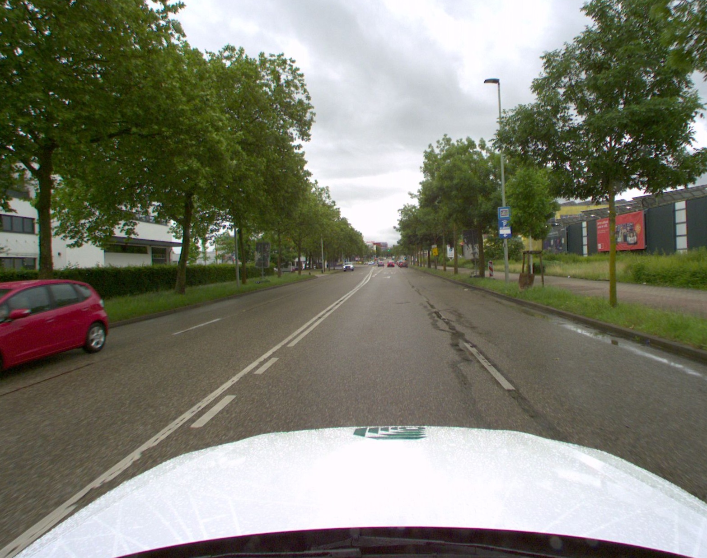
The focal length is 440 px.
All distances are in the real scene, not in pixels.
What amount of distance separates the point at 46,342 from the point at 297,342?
4.19 meters

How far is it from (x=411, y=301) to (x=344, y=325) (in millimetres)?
6349

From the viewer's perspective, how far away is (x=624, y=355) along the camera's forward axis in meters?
6.61

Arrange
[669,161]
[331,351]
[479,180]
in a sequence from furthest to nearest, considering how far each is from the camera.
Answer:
[479,180] > [669,161] > [331,351]

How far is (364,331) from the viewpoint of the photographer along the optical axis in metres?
9.75

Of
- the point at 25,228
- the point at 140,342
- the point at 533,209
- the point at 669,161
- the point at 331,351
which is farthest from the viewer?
the point at 25,228

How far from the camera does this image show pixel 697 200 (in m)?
29.4

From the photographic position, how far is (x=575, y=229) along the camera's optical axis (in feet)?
161

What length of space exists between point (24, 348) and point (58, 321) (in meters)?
0.75

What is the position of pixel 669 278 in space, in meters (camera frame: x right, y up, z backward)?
(12.98, 0.02, -17.11)

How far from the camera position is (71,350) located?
8.68m

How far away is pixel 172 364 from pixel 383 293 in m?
14.4

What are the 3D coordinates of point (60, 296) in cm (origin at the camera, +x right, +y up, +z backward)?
(-563, -32, -893)

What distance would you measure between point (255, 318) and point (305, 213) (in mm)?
29607

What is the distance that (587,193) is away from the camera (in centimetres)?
1180

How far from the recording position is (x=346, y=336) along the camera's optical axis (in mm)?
9120

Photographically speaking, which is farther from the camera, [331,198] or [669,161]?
[331,198]

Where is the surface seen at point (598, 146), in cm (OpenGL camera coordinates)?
(667, 355, -1131)

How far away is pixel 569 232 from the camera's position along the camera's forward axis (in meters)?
50.5

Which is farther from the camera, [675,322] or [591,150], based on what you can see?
[591,150]

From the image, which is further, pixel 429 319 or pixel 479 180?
pixel 479 180

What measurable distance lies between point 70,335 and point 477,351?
290 inches

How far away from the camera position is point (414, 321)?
11092 millimetres
